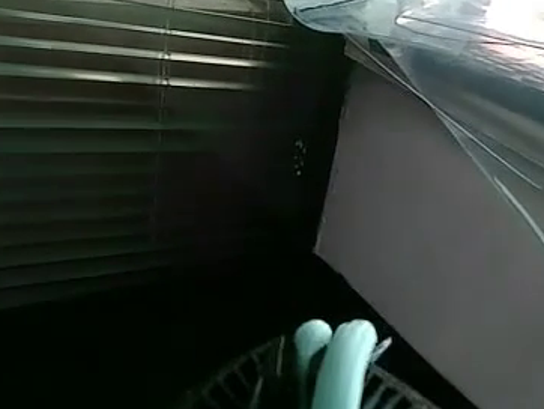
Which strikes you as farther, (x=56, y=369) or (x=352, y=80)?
(x=352, y=80)

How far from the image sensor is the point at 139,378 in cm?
58.6

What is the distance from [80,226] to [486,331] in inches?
15.48

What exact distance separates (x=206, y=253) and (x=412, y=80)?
354 millimetres

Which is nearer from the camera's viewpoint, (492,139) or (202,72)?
(492,139)

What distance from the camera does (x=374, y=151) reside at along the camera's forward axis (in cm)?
68.2

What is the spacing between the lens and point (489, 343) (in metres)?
0.572

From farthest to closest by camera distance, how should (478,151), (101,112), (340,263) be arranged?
(340,263), (101,112), (478,151)

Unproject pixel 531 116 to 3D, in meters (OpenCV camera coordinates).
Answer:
(0.175, -0.060, 0.447)

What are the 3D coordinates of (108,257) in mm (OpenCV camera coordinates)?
(-162, 54, 706)

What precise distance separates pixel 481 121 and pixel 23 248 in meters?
0.431

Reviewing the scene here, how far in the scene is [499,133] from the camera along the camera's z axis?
455 millimetres

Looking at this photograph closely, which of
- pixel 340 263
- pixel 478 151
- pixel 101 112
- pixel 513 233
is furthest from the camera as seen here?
pixel 340 263

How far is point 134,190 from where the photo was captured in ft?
2.256

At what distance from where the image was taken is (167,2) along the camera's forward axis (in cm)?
61.5

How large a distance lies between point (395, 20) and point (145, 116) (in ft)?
0.860

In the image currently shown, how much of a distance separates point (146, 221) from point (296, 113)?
0.627ft

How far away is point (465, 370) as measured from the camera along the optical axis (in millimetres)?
603

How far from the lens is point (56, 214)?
2.163 ft

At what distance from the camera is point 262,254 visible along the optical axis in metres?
0.792

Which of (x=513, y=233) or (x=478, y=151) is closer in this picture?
(x=478, y=151)

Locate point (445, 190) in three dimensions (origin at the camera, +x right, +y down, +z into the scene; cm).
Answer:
(15.6, -1.4, 60.0)

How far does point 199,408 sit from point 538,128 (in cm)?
39.0
